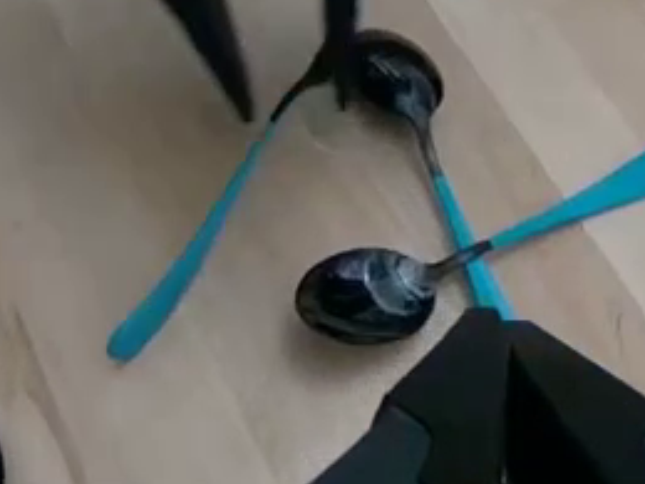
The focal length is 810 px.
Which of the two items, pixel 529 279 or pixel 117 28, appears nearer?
pixel 529 279

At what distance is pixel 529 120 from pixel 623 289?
0.252 ft

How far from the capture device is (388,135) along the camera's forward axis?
30.3 cm

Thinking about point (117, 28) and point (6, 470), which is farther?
point (117, 28)

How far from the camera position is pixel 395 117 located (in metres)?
0.306

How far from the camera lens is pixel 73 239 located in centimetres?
27.4

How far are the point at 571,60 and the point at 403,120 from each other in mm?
83

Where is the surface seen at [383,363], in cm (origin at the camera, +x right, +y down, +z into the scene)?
(2.1, 3.9, 26.4)

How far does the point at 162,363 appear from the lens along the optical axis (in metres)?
0.258

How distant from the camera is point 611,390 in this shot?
7.6cm

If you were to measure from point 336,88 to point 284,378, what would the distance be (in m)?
0.100

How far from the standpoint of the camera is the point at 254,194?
0.941ft

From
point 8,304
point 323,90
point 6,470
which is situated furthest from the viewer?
point 323,90

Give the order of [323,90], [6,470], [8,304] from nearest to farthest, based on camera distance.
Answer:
1. [6,470]
2. [8,304]
3. [323,90]

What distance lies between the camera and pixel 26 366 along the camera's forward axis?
255 millimetres

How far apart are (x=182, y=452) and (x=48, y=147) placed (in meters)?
0.115

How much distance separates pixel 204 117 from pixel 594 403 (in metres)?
0.243

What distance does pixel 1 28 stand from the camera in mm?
308

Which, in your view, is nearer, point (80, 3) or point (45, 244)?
point (45, 244)

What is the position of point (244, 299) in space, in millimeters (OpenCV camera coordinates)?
(-24, 18, 270)

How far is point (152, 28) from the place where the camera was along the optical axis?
0.314 meters

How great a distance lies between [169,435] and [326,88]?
138 mm

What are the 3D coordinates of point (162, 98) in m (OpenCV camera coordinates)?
(-0.057, -0.053, 0.301)
